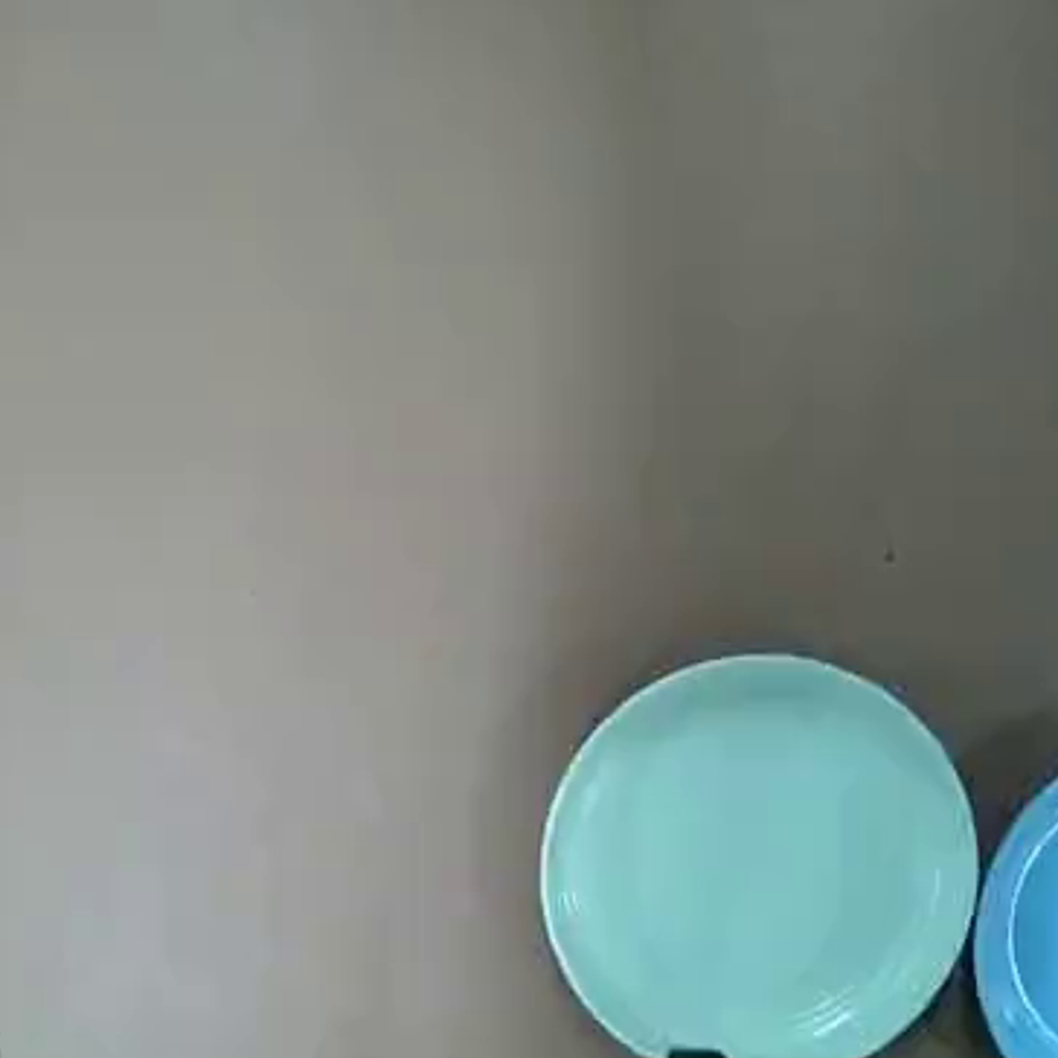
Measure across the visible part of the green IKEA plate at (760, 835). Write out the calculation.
Actual size ≈ 20.0 cm
Opposite edges: (551, 816), (969, 917)
Size in the image = √((969 - 551)² + (917 - 816)²) = 430 px
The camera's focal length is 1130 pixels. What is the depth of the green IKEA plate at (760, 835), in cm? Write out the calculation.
Distance = focal length × actual size / size in the image = 1130 × 20.0 / 430 = 52.6 cm
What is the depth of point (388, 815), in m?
0.540
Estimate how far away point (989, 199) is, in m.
0.521
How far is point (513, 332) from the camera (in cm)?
52.8
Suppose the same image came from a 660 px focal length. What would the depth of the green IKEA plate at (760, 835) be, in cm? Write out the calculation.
Distance = focal length × actual size / size in the image = 660 × 20.0 / 430 = 30.7 cm
